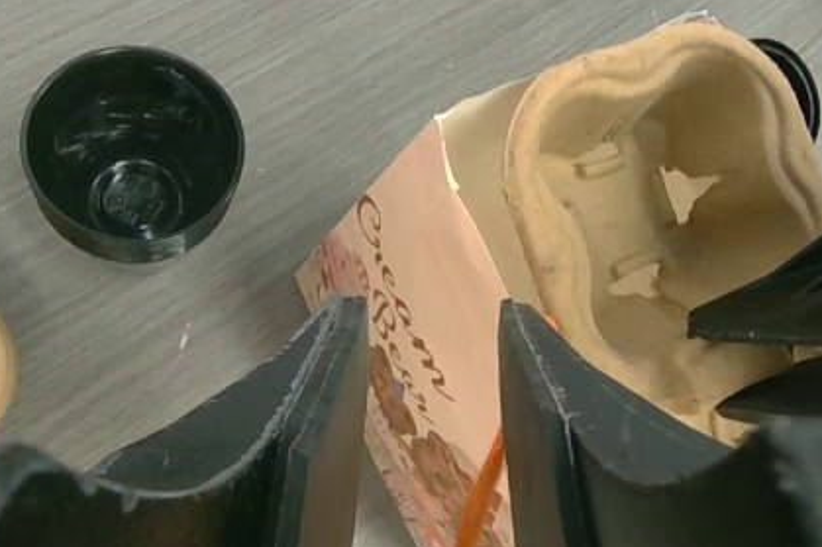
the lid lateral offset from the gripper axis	left: 0.160 meters
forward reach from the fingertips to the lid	0.205 meters
